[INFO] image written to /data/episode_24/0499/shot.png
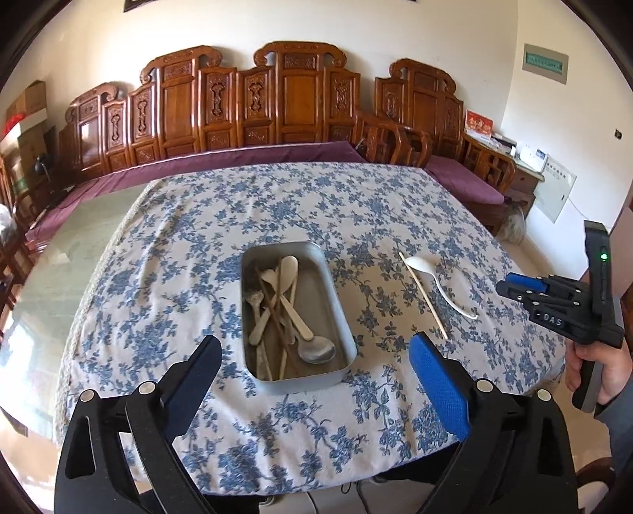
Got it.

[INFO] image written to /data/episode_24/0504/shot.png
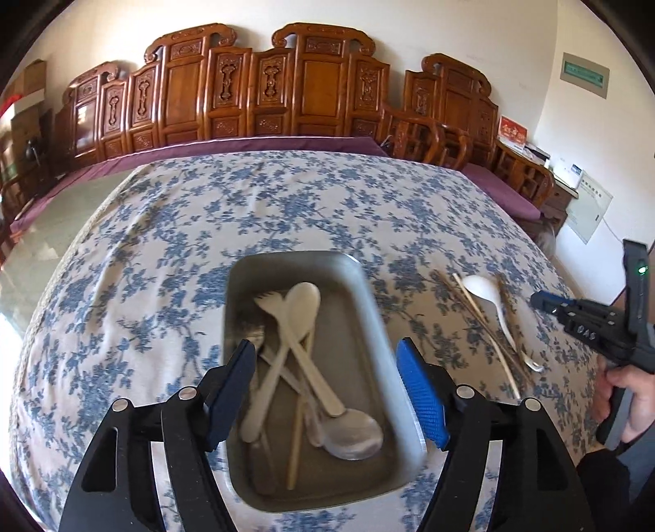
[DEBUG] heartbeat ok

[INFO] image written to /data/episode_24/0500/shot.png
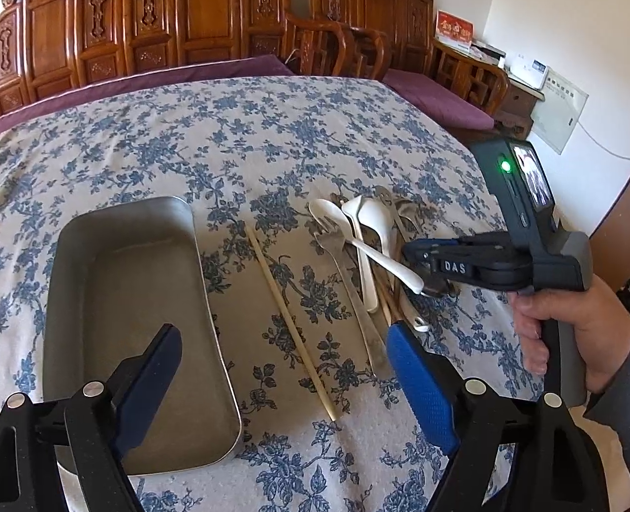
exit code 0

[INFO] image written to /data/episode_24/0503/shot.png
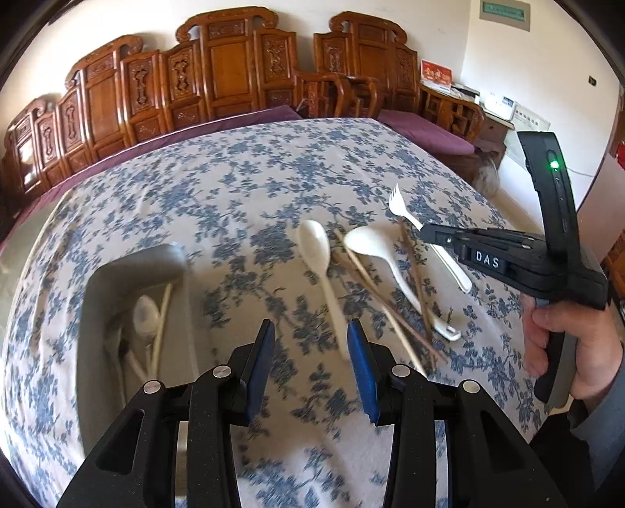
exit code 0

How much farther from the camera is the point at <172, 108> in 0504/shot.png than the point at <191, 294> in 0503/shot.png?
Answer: 660 mm
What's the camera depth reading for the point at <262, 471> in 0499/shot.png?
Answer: 191 mm
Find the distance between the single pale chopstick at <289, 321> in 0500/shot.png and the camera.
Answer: 236 mm
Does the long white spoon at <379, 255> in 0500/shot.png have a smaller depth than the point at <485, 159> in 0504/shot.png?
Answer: Yes
